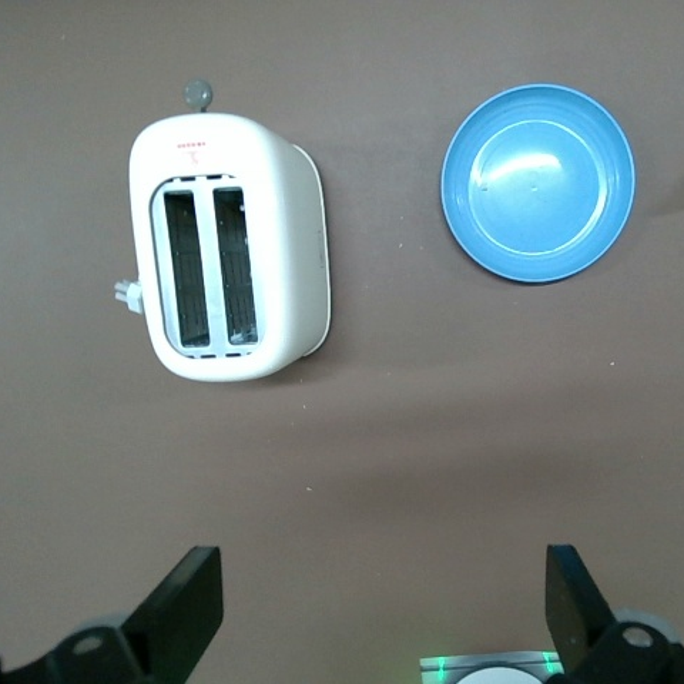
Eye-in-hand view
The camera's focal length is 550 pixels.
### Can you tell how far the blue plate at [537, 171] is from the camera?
Around 580 millimeters.

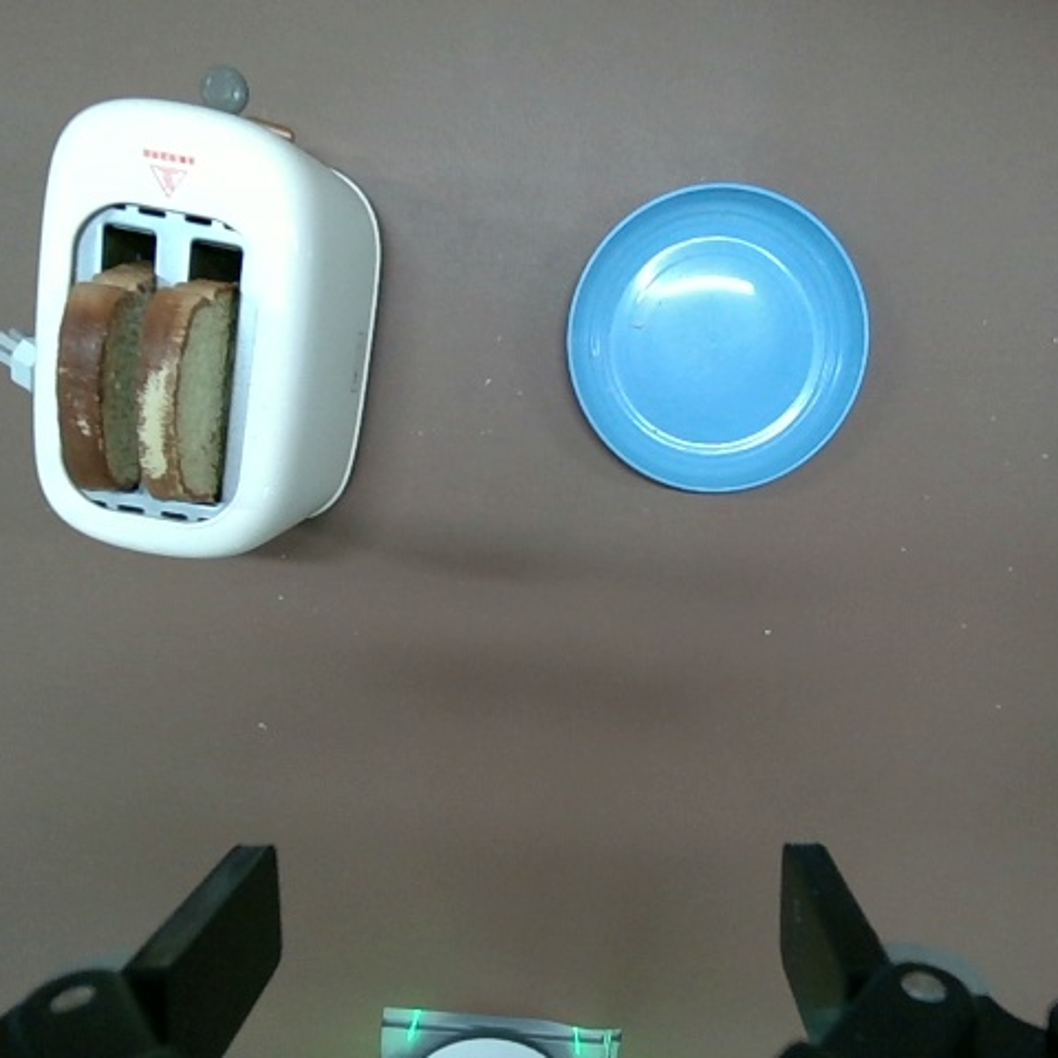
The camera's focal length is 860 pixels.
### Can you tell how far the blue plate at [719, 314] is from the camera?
Around 571 millimeters.

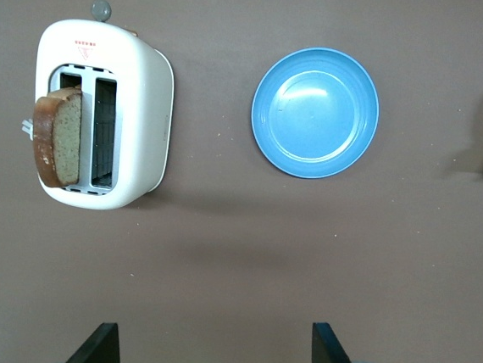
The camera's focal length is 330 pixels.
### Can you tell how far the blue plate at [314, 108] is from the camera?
Around 526 millimeters.

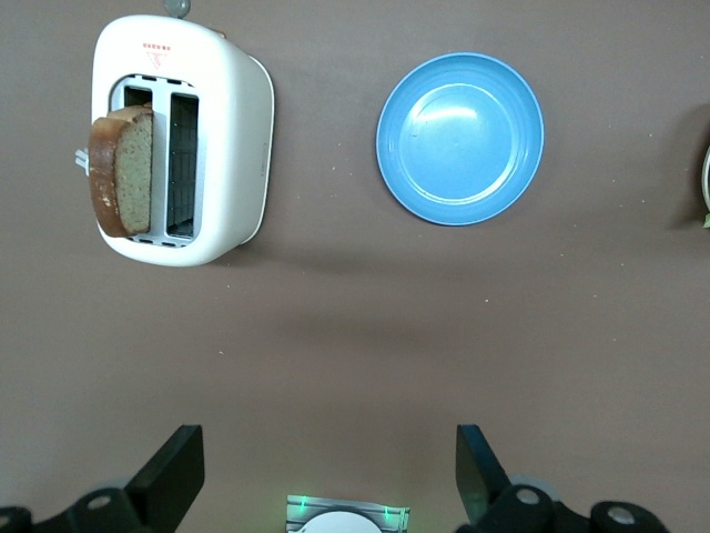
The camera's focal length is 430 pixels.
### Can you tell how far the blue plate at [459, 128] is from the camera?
Around 522 millimeters.

